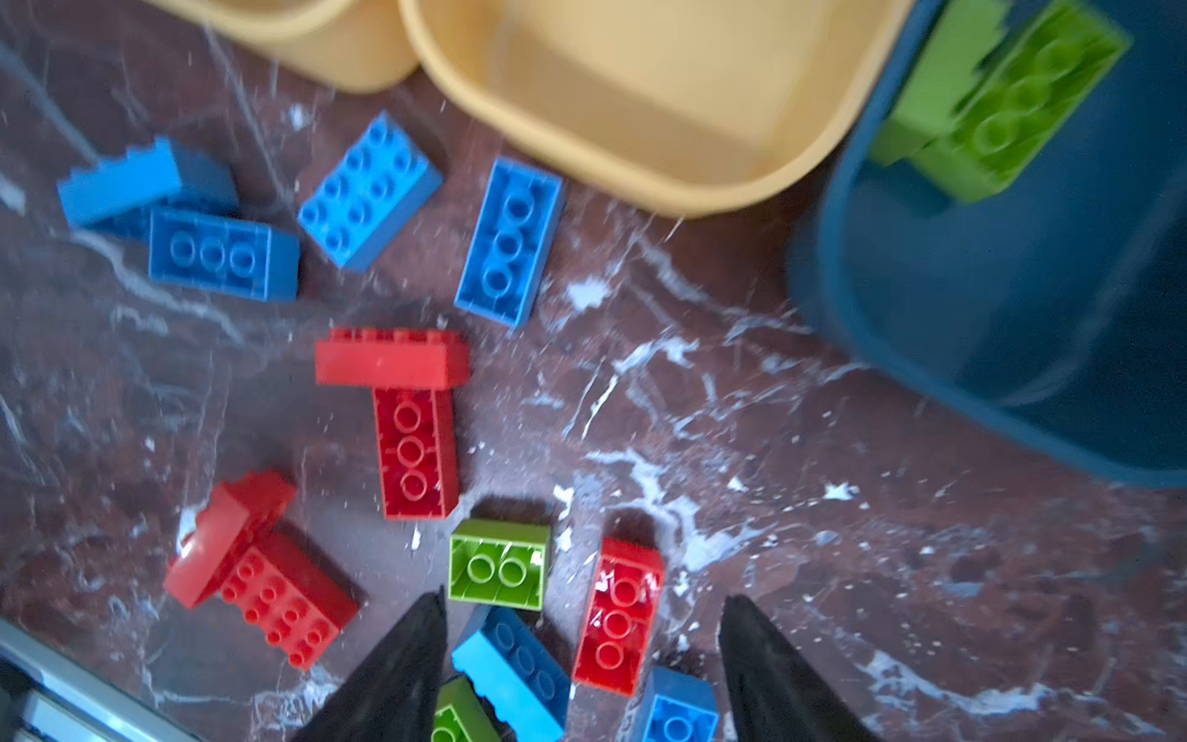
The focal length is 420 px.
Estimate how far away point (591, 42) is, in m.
0.196
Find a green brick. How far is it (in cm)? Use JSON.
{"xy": [496, 552], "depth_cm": 21.3}
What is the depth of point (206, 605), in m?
0.251
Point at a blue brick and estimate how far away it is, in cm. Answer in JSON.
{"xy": [525, 194], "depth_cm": 18.8}
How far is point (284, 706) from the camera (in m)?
0.253
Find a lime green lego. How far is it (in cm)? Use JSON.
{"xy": [1069, 44], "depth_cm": 16.0}
